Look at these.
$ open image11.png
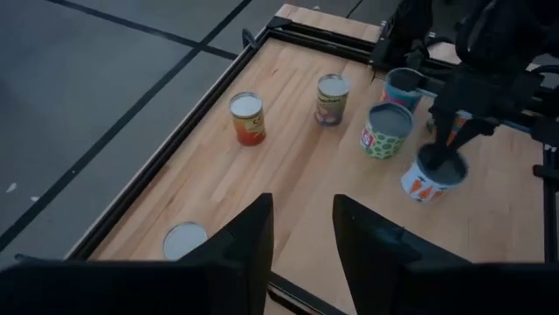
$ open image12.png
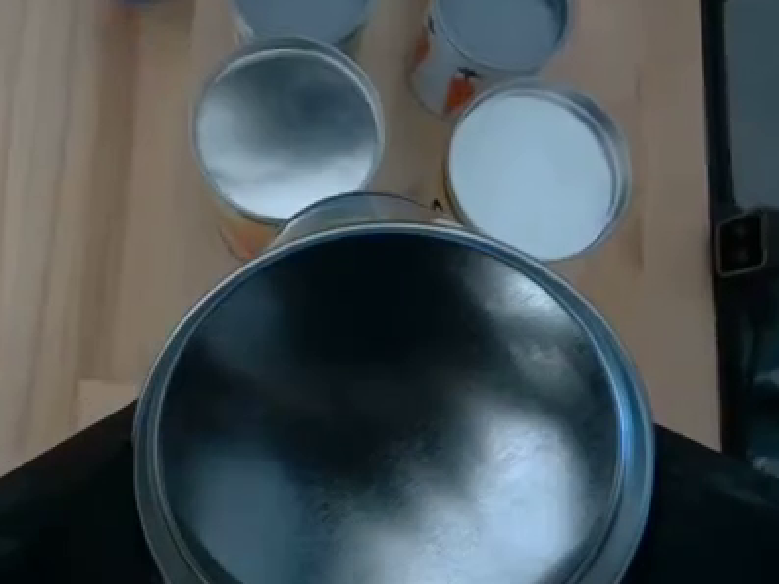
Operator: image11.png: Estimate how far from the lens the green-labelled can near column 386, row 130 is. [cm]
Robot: 39.4
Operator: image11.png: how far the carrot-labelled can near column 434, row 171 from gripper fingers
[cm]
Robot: 30.7
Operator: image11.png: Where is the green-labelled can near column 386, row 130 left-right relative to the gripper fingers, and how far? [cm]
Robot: right 13.5
